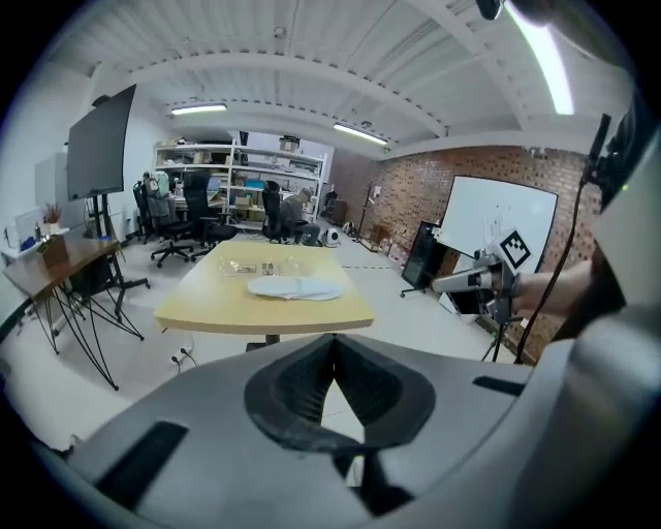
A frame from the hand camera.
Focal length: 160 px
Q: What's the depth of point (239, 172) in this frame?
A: ~299.4 centimeters.
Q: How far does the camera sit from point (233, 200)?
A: ~296.2 centimeters.
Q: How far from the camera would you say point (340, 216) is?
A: ~594.7 centimeters.
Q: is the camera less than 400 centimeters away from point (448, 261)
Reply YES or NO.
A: YES.
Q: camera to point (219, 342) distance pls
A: ~90.5 centimeters.
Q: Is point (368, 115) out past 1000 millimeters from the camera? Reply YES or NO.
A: YES.
